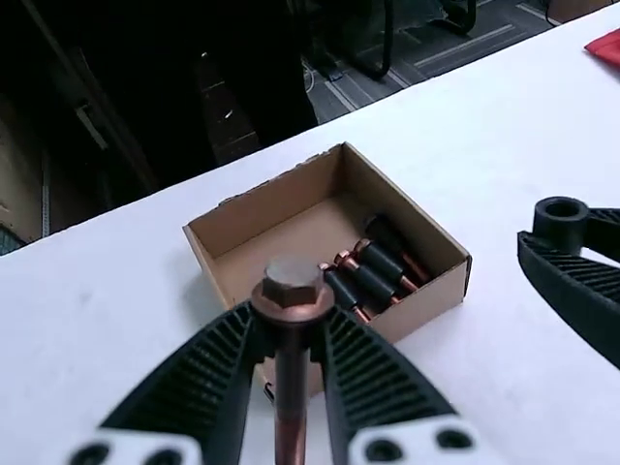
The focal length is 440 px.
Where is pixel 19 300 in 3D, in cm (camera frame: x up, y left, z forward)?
(-6.3, 26.5, 40.0)

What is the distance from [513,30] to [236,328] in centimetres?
197.1

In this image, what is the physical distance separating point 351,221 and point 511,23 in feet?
5.792

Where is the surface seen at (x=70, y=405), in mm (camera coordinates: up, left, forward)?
(-128, 177, 323)

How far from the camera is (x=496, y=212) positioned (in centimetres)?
36.4

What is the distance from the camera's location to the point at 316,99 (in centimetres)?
165.3

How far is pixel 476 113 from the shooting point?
45.2 centimetres

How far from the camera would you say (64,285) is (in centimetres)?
40.3

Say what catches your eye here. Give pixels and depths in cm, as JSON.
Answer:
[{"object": "copper bolt", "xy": [290, 383], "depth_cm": 12.9}]

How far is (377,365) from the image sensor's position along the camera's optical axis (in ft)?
0.318

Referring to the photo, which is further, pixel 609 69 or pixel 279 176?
pixel 609 69

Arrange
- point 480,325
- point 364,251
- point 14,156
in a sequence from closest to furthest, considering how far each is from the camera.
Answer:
1. point 480,325
2. point 364,251
3. point 14,156

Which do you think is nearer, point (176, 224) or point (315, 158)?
point (315, 158)

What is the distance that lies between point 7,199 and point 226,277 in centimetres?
89.9

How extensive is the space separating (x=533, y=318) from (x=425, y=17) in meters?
1.897

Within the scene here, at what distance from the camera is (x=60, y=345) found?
360 mm

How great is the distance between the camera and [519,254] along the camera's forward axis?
0.583 ft

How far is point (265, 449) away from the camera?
277 mm
